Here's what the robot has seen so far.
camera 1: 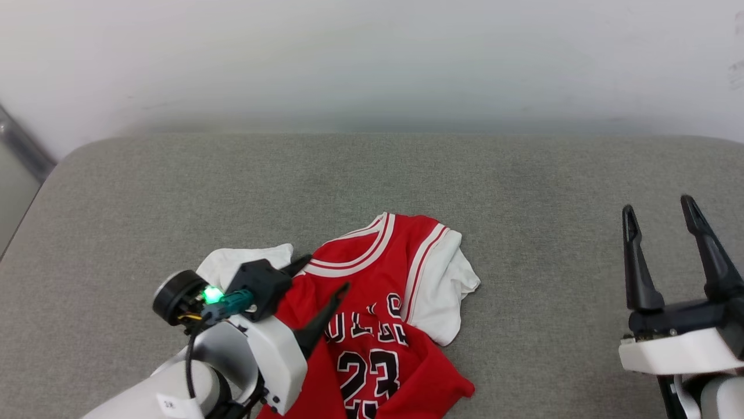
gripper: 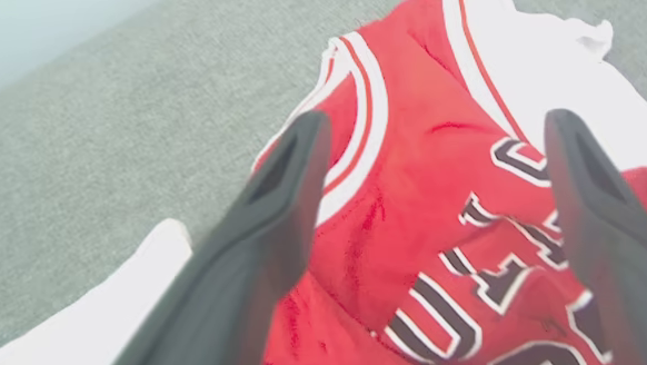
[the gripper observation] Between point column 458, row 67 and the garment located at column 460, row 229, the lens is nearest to the garment located at column 460, row 229.
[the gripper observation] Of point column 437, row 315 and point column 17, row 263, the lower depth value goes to point column 437, row 315.
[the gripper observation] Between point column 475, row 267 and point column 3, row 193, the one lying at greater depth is point column 3, row 193.
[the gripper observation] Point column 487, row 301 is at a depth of 0.201 meters.
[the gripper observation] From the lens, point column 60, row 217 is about 0.345 meters away.
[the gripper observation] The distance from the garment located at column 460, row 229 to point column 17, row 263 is 0.241 meters.
